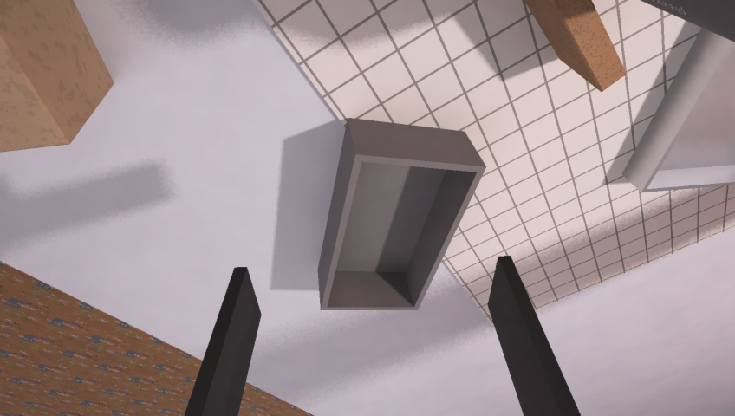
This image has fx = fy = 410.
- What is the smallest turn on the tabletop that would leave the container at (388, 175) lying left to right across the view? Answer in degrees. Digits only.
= 78
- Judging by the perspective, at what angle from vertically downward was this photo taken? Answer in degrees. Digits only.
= 42
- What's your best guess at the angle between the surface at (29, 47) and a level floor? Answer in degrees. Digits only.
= 90
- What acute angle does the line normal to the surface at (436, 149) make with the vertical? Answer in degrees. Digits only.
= 90
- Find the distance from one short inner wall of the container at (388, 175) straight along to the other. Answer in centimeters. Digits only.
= 12.7
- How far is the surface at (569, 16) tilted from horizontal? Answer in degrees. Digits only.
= 0
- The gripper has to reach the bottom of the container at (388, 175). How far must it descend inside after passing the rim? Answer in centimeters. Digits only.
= 3.4
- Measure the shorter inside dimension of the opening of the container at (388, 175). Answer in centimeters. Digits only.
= 6.6
